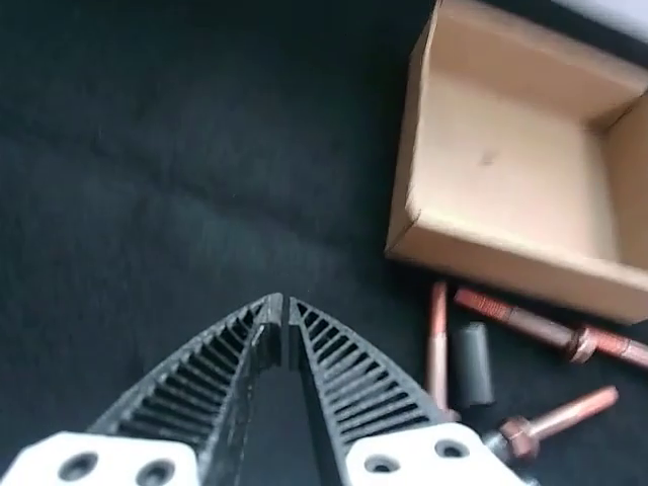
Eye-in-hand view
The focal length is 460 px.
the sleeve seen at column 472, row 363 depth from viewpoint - 19.6 centimetres
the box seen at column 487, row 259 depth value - 20.4 centimetres
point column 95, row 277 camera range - 18.1 centimetres
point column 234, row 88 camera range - 24.0 centimetres
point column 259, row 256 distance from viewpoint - 20.4 centimetres
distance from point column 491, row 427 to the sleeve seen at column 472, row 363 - 3.6 centimetres
